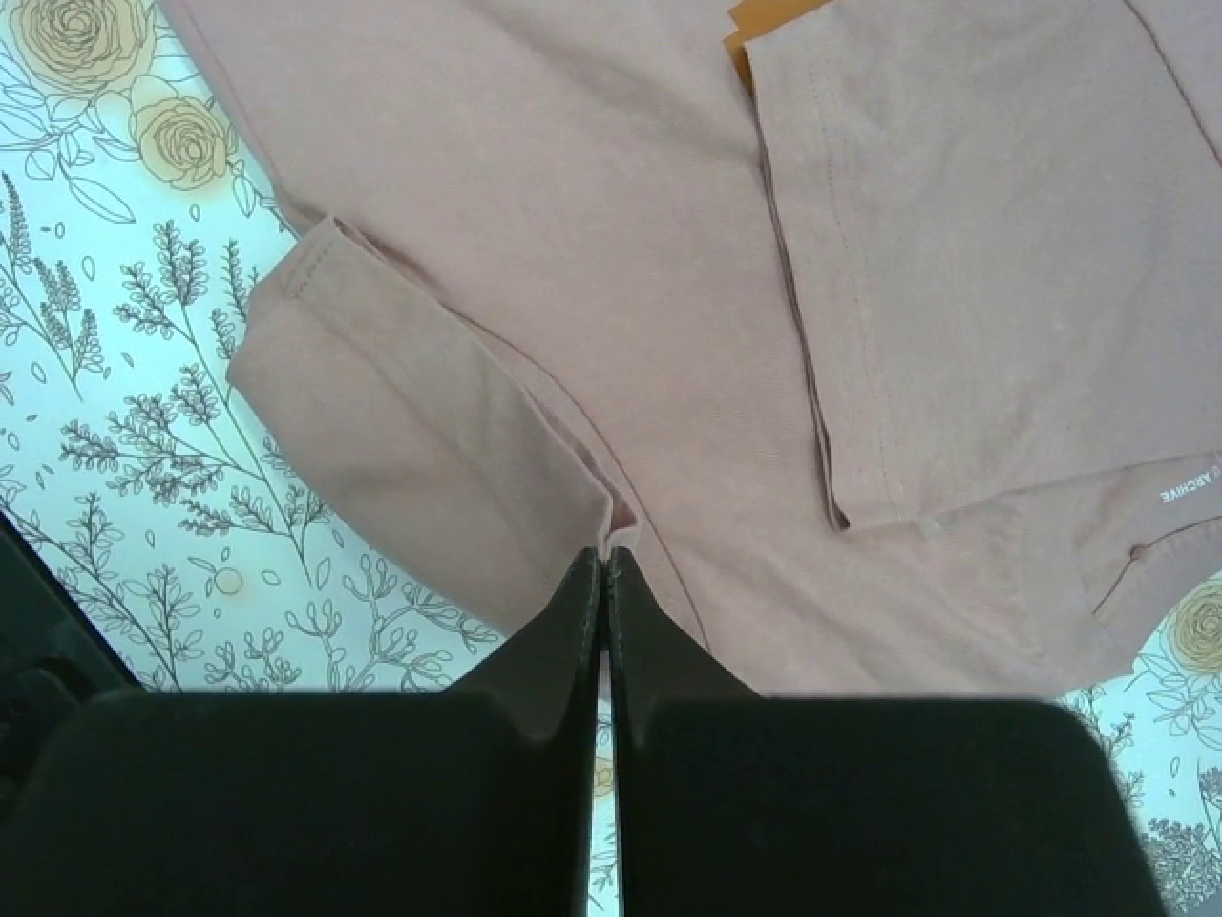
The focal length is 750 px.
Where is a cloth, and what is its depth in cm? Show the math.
Position in the image: (566, 230)
Edges: (423, 579), (768, 199)
Size in pixels = sqrt((768 - 423)**2 + (579 - 199)**2) = 513 px
Real size ~ 16.1 cm
Distance = focal length * real size / size in pixels = 750 * 16.1 / 513 = 23.5 cm
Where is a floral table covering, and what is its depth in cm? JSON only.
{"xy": [146, 486], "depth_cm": 24.1}
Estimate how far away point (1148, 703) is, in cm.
29.2
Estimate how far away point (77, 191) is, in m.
0.22
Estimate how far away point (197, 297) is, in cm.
23.3
